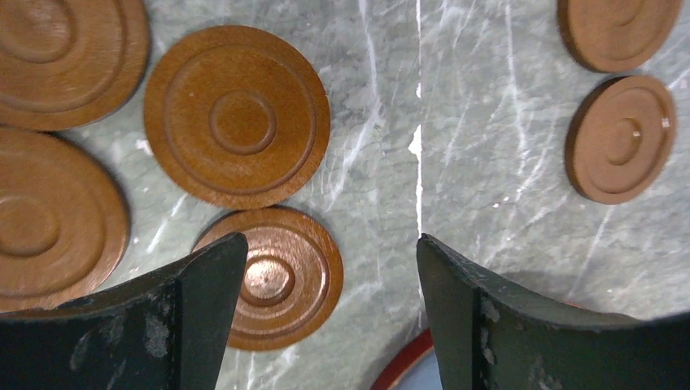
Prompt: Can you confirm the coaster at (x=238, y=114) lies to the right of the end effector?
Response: No.

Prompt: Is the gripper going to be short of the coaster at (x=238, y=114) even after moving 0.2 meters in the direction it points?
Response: No.

